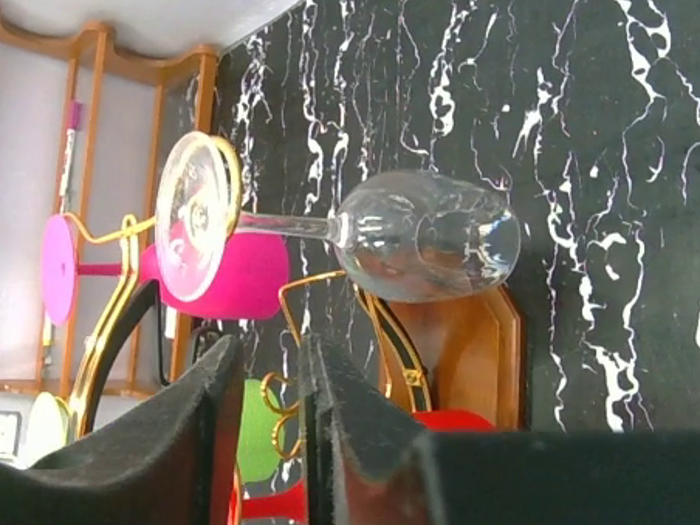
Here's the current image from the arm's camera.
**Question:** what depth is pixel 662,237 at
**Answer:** 37.8 centimeters.

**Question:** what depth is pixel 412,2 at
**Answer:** 55.4 centimeters.

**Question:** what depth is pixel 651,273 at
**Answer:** 38.1 centimeters.

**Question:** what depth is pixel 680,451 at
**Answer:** 3.5 centimeters.

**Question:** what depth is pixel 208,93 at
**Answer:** 81.8 centimeters.

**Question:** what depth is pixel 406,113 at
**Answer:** 54.8 centimeters.

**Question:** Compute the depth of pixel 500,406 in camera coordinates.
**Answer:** 43.4 centimeters.

